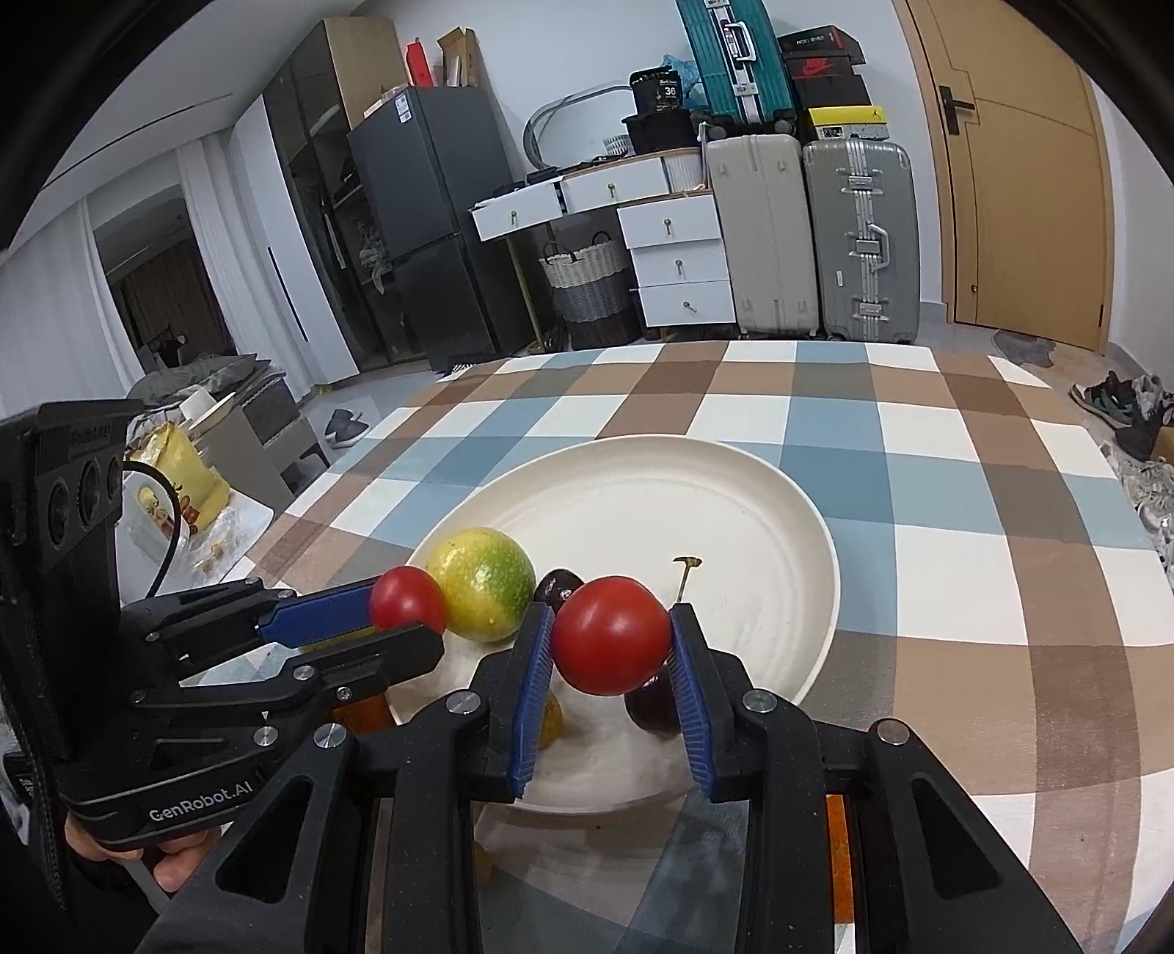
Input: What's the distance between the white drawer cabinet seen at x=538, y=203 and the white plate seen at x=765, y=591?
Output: around 1.697 m
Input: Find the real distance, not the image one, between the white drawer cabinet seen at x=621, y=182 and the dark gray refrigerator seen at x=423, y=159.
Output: around 0.925 m
